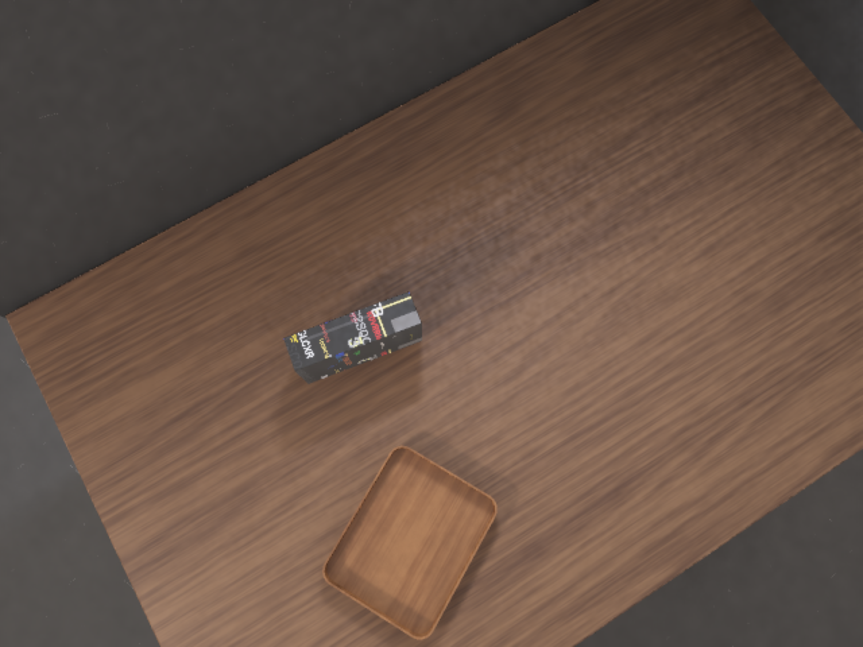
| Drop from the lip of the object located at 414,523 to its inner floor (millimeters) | 18mm |
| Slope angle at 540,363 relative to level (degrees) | 0 deg |
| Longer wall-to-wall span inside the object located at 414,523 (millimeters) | 172mm |
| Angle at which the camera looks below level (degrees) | 76 deg |
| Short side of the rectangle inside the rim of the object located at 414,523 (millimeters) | 139mm |
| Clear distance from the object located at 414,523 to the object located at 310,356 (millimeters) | 113mm |
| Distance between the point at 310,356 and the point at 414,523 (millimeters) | 235mm |
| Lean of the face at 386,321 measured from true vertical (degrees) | 90 deg |
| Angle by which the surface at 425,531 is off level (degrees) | 0 deg |
